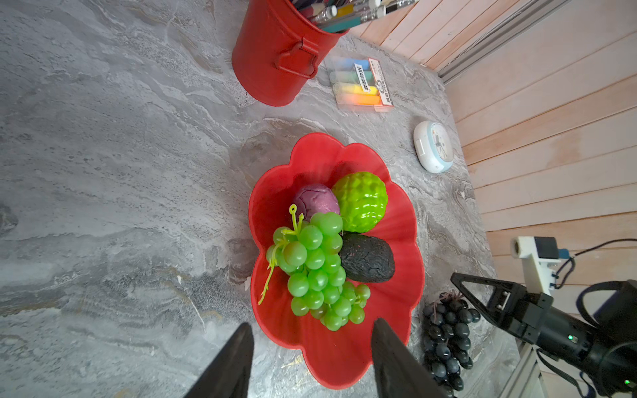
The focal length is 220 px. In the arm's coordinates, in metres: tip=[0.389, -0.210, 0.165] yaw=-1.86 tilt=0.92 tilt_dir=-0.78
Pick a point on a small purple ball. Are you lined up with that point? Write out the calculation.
Small purple ball: at (316, 201)
Where the gripper would land if lowered straight down: (227, 306)
Offset right in the picture: about 0.065 m
Offset up in the picture: about 0.094 m
Picture right, in the arm's axes = (cos(yaw), sin(yaw)) = (cos(-1.86), sin(-1.86)) = (-0.285, -0.958)
Picture up, in the arm's axes = (-sin(yaw), cos(yaw)) = (0.958, -0.285)
Move = offset right * picture right + offset up * picture up = 0.065 * (-0.285, -0.958) + 0.094 * (0.958, -0.285) = (0.072, -0.089) m
Goal = tip + move = (0.389, -0.210) + (0.072, -0.089) = (0.461, -0.299) m
Distance to move = sqrt(0.072^2 + (-0.089)^2) = 0.114 m
Lined up (within 0.02 m)? 0.114 >= 0.02, so no
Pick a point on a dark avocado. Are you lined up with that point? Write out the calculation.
Dark avocado: at (367, 257)
Where the gripper would land if lowered straight down: (227, 306)
Offset right in the picture: about 0.138 m
Offset up in the picture: about 0.044 m
Picture right, in the arm's axes = (cos(yaw), sin(yaw)) = (cos(-1.86), sin(-1.86)) = (-0.285, -0.958)
Picture up, in the arm's axes = (-sin(yaw), cos(yaw)) = (0.958, -0.285)
Move = offset right * picture right + offset up * picture up = 0.138 * (-0.285, -0.958) + 0.044 * (0.958, -0.285) = (0.003, -0.145) m
Goal = tip + move = (0.389, -0.210) + (0.003, -0.145) = (0.392, -0.355) m
Distance to move = sqrt(0.003^2 + (-0.145)^2) = 0.145 m
Lined up (within 0.02 m)? 0.145 >= 0.02, so no
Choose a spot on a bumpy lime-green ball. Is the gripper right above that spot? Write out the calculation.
Bumpy lime-green ball: at (362, 201)
Where the gripper would land if lowered straight down: (227, 306)
Offset right in the picture: about 0.119 m
Offset up in the picture: about 0.100 m
Picture right, in the arm's axes = (cos(yaw), sin(yaw)) = (cos(-1.86), sin(-1.86)) = (-0.285, -0.958)
Picture up, in the arm's axes = (-sin(yaw), cos(yaw)) = (0.958, -0.285)
Move = offset right * picture right + offset up * picture up = 0.119 * (-0.285, -0.958) + 0.100 * (0.958, -0.285) = (0.062, -0.143) m
Goal = tip + move = (0.389, -0.210) + (0.062, -0.143) = (0.451, -0.353) m
Distance to move = sqrt(0.062^2 + (-0.143)^2) = 0.156 m
Lined up (within 0.02 m)? 0.156 >= 0.02, so no
